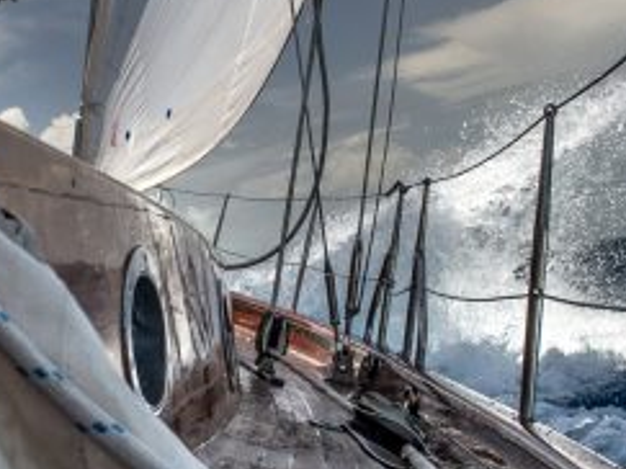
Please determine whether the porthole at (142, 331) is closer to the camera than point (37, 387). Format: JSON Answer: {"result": false}
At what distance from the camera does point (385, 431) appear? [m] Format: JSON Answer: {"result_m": 2.261}
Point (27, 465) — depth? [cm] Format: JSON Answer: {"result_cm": 116.6}
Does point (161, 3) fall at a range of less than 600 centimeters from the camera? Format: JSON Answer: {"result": true}
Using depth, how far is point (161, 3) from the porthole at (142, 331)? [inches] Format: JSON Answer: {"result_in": 73.3}
